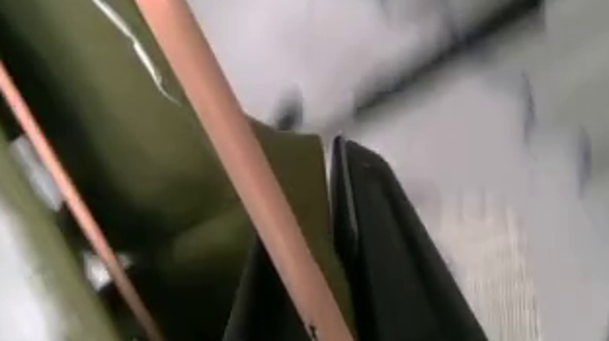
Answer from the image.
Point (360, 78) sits 1.4 m from the camera.
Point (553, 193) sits 1.5 m from the camera.
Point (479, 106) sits 1.5 m from the camera.
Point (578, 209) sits 1.6 m from the camera.
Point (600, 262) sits 1.5 m from the camera.
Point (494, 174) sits 1.5 m from the camera.
